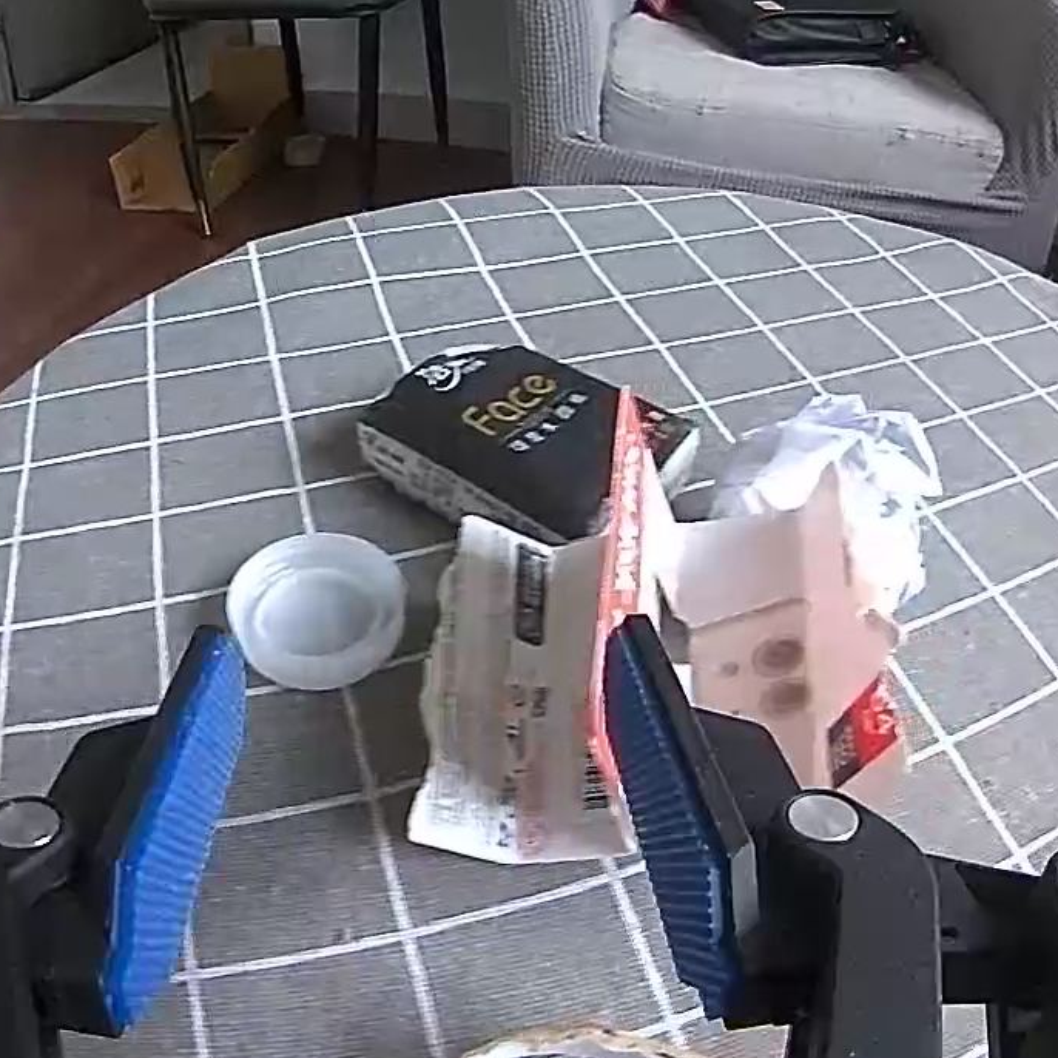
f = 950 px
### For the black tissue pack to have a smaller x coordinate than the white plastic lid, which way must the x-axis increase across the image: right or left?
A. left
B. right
A.

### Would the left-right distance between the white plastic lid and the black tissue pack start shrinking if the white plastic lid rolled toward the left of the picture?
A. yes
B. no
B.

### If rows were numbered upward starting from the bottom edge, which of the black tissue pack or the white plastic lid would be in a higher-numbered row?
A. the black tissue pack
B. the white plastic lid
A.

